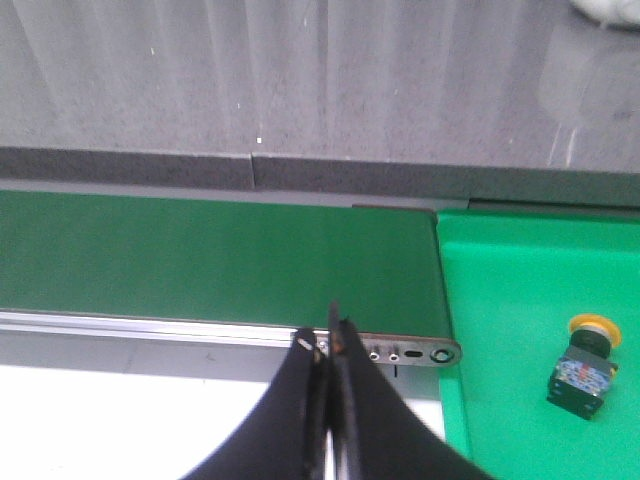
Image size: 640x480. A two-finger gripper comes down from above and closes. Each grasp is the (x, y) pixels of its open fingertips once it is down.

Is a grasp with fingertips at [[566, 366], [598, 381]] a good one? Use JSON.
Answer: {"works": false, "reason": "too_narrow"}

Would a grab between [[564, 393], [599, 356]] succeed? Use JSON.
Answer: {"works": false, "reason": "too_narrow"}

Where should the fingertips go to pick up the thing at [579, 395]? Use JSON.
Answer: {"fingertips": [[543, 356], [622, 392]]}

